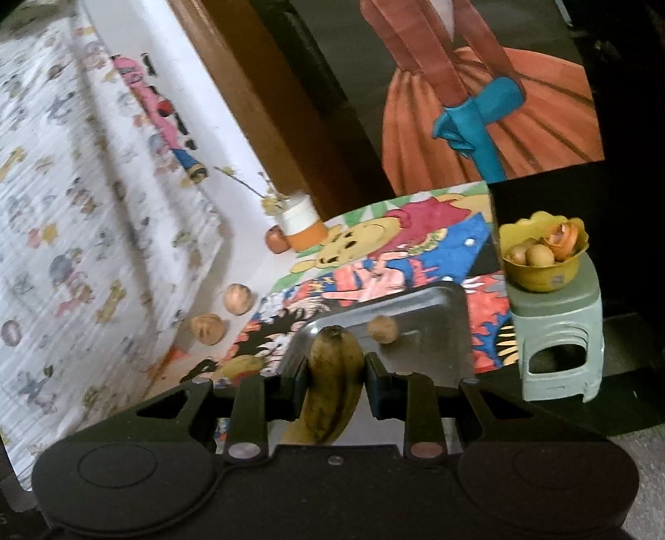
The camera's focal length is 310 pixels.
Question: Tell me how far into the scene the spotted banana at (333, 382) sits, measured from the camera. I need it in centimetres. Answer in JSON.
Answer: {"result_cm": 12.2}

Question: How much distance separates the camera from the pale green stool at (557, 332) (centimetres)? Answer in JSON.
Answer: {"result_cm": 54.4}

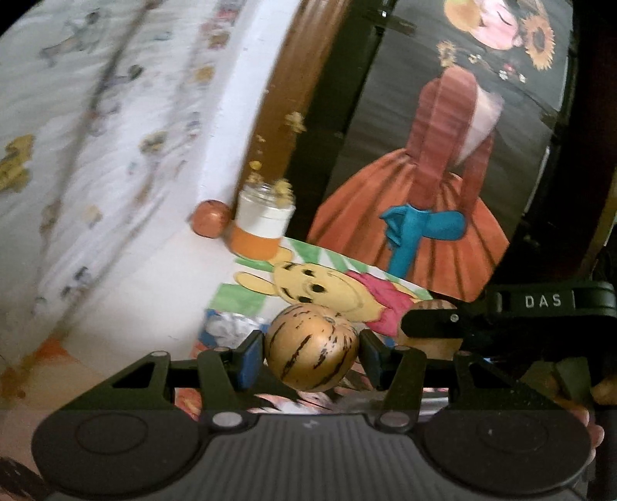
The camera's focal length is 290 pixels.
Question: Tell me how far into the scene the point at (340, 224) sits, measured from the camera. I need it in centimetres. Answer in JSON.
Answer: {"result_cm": 74.1}

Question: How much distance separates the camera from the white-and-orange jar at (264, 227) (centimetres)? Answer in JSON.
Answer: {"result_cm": 40.6}

